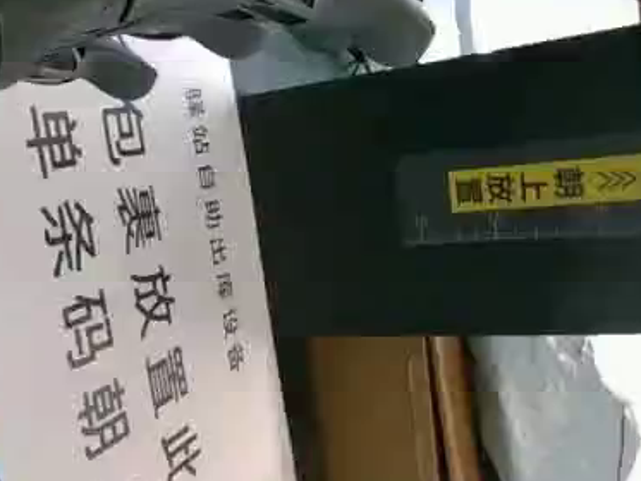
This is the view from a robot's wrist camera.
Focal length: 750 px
The point at (512, 353) has a depth from the camera of 53.9cm.
The distance from the camera to the point at (540, 430) minus the distance to the point at (530, 291) comes out to 16.0cm.
Going straight from the point at (530, 291) to the point at (526, 296) covers 0.3cm.
Measured from the camera, the point at (526, 296) is 39.9cm away.
The distance between the lens and the point at (351, 103) is 41.6cm.
The segment joining the point at (351, 103) and the point at (327, 121) has a length of 1.7cm.
From the lens, the point at (327, 121) is about 42.3cm away.
